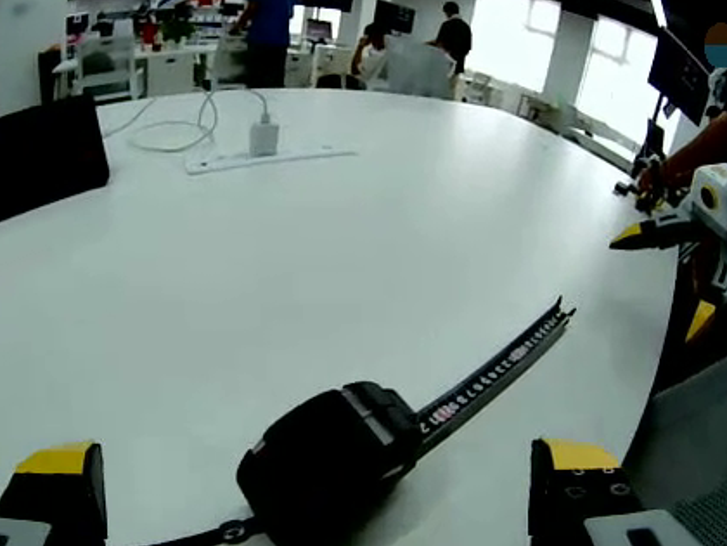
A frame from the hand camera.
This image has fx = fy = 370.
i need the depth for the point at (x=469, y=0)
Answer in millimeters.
Looks like 4821 mm.
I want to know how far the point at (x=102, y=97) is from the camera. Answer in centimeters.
Depth: 207.6 cm.
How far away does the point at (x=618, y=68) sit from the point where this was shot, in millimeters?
Depth: 3594 mm.
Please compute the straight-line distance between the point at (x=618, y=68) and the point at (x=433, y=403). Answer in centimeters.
Close to 566.1 cm.
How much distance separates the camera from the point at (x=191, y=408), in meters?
Somewhere near 0.205 m.
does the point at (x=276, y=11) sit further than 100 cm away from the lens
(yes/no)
yes
